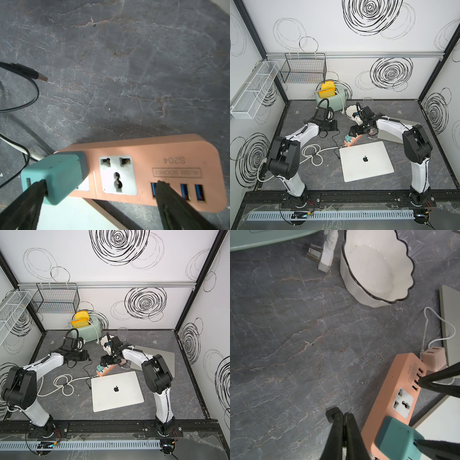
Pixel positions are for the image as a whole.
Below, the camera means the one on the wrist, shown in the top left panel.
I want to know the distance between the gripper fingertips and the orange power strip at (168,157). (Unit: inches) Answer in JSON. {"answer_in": 2.3}
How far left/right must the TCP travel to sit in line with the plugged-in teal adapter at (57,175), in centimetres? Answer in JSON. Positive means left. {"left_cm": 3.3}
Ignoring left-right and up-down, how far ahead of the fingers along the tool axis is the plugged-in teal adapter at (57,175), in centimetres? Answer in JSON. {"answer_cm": 0.5}
